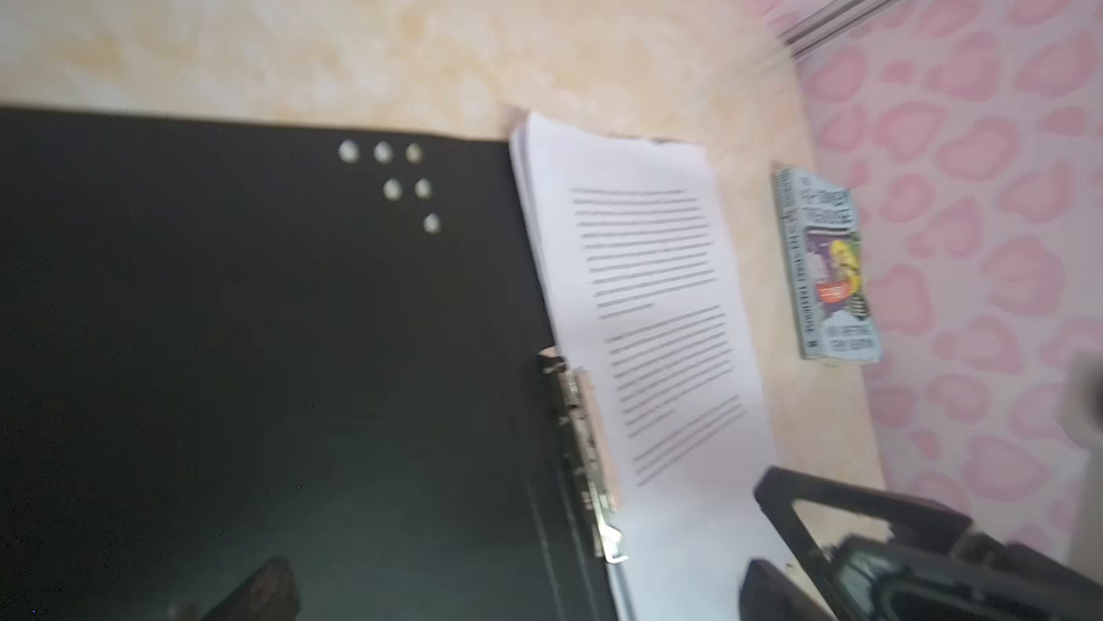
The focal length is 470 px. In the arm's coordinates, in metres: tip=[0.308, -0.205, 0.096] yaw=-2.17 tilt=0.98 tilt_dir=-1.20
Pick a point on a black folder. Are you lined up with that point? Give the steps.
Black folder: at (196, 370)
Going straight down, the gripper lands at: (344, 543)
Offset right in the image ≈ -0.050 m
Offset up in the image ≈ 0.048 m
Image right, in the arm's axes = (cos(yaw), sin(yaw)) = (cos(-2.17), sin(-2.17)) = (-0.564, -0.826)
Image up, in the arm's axes = (-sin(yaw), cos(yaw)) = (0.826, -0.564)
Move = offset right × image right + offset up × image up = -0.050 × (-0.564, -0.826) + 0.048 × (0.826, -0.564) = (0.068, 0.014) m
Goal = tip + move = (0.308, -0.205) + (0.068, 0.014) = (0.376, -0.191) m
Distance to move = √(0.068² + 0.014²) = 0.069 m
Lined up (within 0.02 m)? 0.069 ≥ 0.02, so no
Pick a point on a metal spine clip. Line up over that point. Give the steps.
Metal spine clip: at (588, 469)
Going straight down, the gripper lands at: (344, 543)
Offset right in the image ≈ 0.122 m
Offset up in the image ≈ 0.022 m
Image right, in the arm's axes = (cos(yaw), sin(yaw)) = (cos(-2.17), sin(-2.17)) = (-0.564, -0.826)
Image up, in the arm's axes = (-sin(yaw), cos(yaw)) = (0.826, -0.564)
Move = offset right × image right + offset up × image up = 0.122 × (-0.564, -0.826) + 0.022 × (0.826, -0.564) = (-0.051, -0.113) m
Goal = tip + move = (0.308, -0.205) + (-0.051, -0.113) = (0.257, -0.318) m
Distance to move = √((-0.051)² + (-0.113)²) = 0.124 m
Lined up before moving (within 0.02 m)? 0.124 ≥ 0.02, so no
